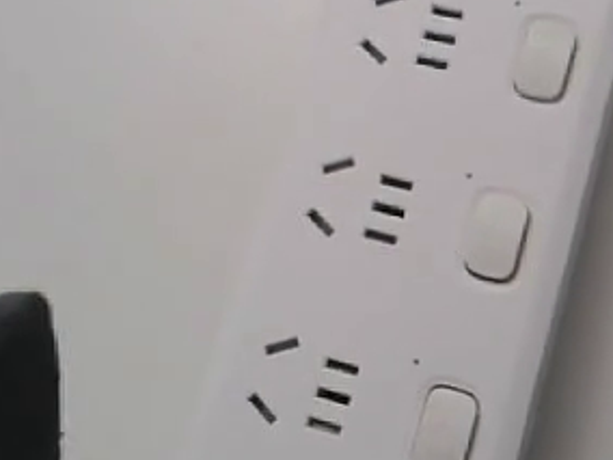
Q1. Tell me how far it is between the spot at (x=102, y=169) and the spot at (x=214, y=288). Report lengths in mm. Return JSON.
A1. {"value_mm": 45}

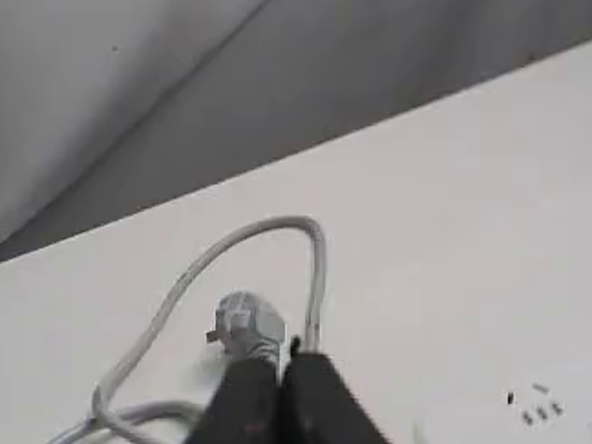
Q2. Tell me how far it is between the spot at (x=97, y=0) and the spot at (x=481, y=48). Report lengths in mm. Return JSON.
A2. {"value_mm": 494}

